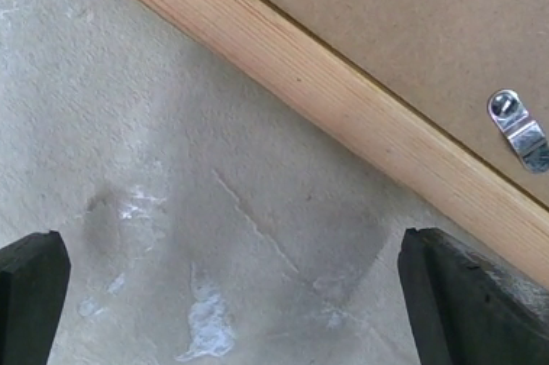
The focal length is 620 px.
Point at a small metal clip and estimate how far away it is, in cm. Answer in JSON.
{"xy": [509, 113], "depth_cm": 14.6}
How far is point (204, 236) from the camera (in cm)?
16.4
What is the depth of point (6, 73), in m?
0.153
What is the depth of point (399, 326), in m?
0.172
